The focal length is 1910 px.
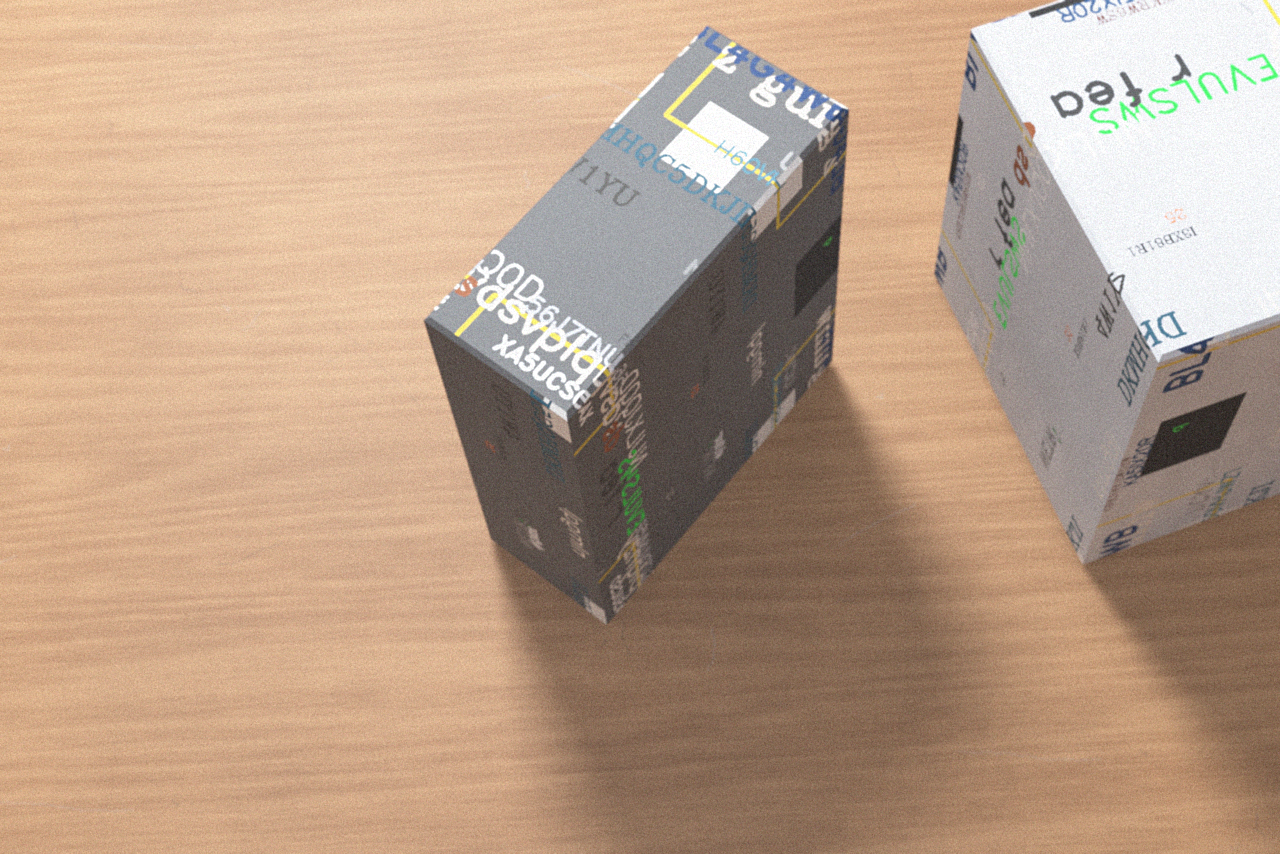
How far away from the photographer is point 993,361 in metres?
0.366

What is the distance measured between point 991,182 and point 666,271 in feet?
0.239

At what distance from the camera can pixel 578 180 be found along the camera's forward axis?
0.985ft

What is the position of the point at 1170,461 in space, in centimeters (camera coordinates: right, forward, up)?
(9.0, 32.4, -0.6)

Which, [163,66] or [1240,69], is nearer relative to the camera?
[1240,69]

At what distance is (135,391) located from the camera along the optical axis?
1.259 ft

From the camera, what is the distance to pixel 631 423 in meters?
0.304

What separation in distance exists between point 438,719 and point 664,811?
0.147 feet

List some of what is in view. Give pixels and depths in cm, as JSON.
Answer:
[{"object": "box", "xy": [649, 320], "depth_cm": 28.8}]

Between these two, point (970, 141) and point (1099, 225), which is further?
point (970, 141)

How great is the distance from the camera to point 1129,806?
334 mm

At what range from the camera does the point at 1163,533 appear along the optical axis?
355mm

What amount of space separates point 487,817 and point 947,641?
8.9 centimetres

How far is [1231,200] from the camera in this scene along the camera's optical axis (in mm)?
298

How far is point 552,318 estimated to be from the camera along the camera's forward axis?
28.9 centimetres

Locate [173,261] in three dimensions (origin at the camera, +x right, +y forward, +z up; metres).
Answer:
(-0.097, 0.398, 0.034)

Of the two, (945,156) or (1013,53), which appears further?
(945,156)
